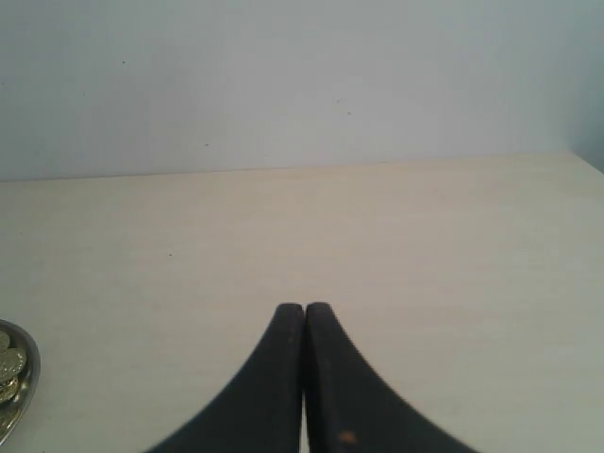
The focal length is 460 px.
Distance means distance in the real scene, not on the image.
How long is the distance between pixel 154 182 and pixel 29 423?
344 mm

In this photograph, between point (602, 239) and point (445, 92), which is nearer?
point (602, 239)

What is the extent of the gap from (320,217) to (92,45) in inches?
13.32

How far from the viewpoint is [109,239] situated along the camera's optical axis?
0.49 m

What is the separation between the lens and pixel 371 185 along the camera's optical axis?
59.3cm

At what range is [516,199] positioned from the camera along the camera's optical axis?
558mm

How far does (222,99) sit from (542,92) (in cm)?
43.9

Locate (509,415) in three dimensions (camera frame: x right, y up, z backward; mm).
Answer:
(137, -137, -309)

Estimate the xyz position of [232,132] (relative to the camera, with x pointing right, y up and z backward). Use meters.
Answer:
(-0.094, 0.104, -0.643)

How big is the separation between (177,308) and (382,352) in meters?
0.17

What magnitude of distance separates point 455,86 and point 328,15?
201 millimetres

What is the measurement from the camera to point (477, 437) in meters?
0.30

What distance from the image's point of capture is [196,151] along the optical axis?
2.147ft

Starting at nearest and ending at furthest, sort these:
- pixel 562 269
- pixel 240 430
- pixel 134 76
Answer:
pixel 240 430
pixel 562 269
pixel 134 76

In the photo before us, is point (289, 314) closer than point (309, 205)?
Yes

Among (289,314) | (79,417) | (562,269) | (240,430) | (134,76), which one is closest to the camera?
(240,430)

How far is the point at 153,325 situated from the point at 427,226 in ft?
0.98

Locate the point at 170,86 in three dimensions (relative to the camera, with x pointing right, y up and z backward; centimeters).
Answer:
(-16.6, 15.5, -59.4)

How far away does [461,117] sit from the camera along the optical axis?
2.173 feet

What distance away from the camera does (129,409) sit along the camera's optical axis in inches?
12.34

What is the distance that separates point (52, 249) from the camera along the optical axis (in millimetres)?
478

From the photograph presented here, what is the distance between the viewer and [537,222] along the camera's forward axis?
514 mm

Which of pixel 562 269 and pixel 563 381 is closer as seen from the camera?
pixel 563 381
